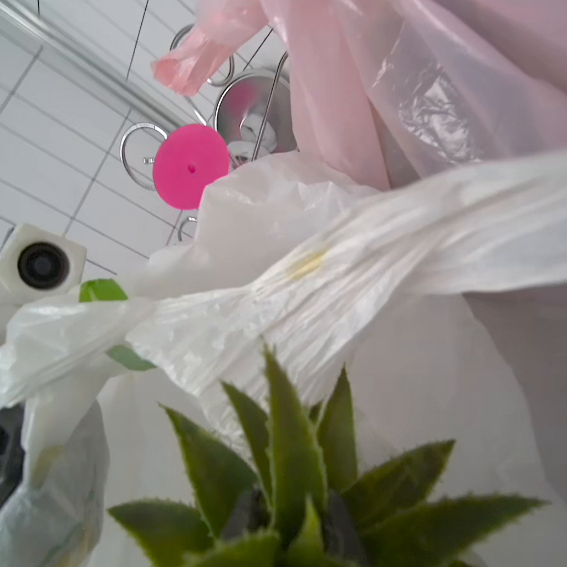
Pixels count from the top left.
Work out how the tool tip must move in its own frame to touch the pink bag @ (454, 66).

Right 5.5 centimetres / up 9.7 centimetres / forward 8.4 centimetres

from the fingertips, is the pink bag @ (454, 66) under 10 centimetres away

No

